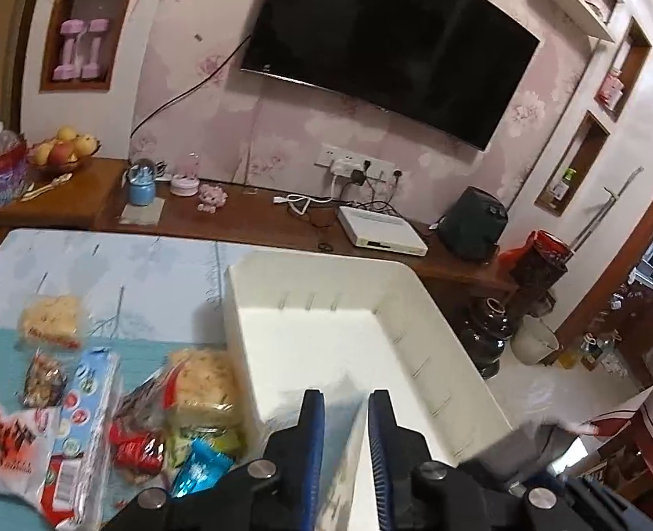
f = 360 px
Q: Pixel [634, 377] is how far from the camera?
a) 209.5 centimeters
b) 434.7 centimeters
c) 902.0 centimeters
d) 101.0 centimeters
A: a
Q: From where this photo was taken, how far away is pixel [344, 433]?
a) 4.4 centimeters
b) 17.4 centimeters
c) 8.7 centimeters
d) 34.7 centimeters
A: d
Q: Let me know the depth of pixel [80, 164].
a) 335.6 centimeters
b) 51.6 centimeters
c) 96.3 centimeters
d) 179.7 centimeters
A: c
